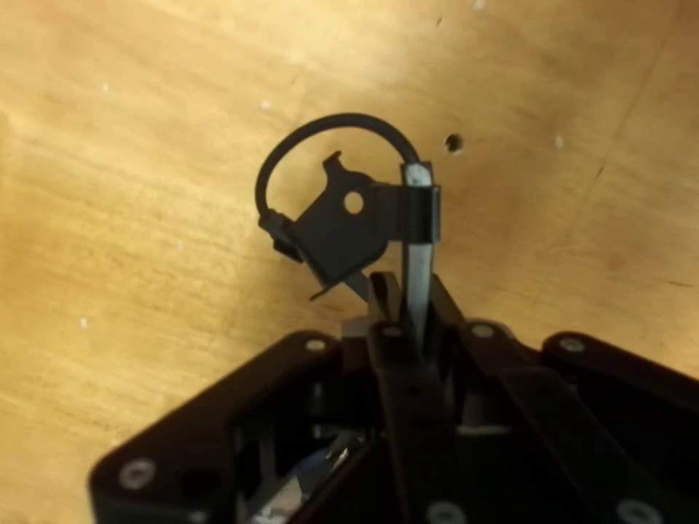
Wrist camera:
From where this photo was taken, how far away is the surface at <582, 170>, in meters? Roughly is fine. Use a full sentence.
The estimated depth of the surface at <582, 170> from the camera is 0.30 meters.
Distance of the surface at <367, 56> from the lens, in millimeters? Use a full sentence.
The surface at <367, 56> sits 281 millimeters from the camera.
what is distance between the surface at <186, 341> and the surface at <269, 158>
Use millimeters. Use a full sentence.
From the surface at <186, 341> to the surface at <269, 158> it is 116 millimeters.
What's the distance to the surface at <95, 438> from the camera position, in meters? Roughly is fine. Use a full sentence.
Seen from the camera, the surface at <95, 438> lies at a depth of 0.31 meters.
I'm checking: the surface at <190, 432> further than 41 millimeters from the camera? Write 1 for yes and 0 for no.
1
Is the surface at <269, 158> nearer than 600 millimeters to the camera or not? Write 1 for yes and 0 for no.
1
